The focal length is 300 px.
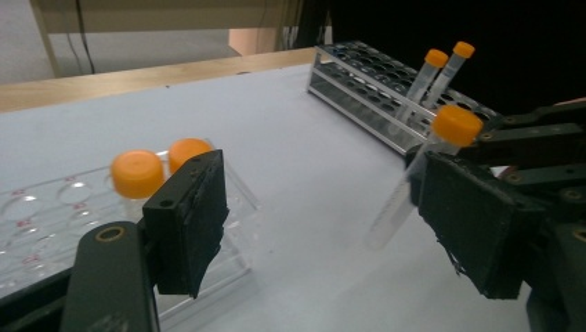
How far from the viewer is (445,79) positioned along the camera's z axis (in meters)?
0.381

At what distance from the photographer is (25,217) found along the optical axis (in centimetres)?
15.5

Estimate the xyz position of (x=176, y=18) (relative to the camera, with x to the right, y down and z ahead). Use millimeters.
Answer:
(-558, -707, 1429)

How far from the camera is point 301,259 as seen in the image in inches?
9.81

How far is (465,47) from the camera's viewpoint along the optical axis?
35.8 centimetres

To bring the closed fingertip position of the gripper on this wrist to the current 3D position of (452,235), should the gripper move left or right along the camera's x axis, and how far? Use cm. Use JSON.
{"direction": "right", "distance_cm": 3.6}

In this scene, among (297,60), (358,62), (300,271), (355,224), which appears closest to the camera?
(300,271)

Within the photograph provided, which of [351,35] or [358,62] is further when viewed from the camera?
[351,35]

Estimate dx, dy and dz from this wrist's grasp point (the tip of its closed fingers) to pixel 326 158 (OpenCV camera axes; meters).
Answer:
(0.031, -0.011, 0.247)

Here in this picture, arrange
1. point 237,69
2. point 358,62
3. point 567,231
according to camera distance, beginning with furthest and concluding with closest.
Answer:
point 237,69, point 358,62, point 567,231

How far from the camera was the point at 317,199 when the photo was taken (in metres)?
0.304

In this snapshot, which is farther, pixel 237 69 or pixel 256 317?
pixel 237 69

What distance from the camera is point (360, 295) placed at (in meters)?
0.235

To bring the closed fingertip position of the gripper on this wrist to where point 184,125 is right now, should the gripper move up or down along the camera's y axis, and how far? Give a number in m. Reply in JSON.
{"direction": "up", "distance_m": 0.050}

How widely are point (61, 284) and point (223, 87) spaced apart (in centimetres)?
40.3

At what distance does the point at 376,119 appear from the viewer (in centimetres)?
40.9

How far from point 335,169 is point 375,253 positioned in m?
0.110

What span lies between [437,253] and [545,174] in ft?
0.551

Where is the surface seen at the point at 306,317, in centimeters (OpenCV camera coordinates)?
(1.0, 10.8, 21.4)

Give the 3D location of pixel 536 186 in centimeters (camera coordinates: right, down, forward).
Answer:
(10.7, 0.9, 13.1)

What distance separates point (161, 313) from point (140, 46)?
2.262 m

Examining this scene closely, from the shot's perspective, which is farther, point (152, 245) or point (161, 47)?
point (161, 47)

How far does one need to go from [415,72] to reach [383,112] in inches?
3.61

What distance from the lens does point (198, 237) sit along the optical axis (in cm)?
7.6

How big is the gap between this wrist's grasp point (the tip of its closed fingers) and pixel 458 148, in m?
0.081

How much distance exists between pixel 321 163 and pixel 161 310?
0.217 meters

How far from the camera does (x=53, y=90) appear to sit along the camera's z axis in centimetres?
38.7
